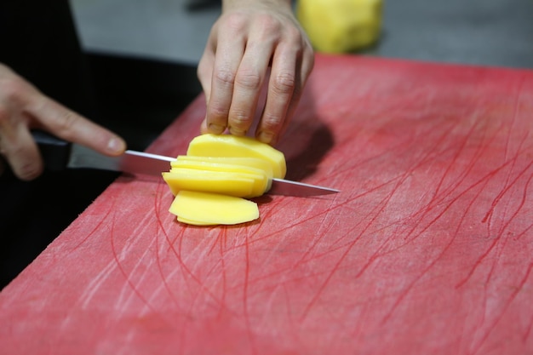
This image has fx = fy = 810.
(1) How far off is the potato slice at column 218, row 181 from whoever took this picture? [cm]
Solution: around 57.7 centimeters
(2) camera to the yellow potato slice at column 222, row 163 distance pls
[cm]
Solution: around 58.6 centimeters
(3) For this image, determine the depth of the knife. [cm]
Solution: around 64.0 centimeters
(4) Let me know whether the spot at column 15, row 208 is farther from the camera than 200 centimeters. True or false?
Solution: false
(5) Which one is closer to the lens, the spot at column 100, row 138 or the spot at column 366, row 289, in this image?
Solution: the spot at column 366, row 289
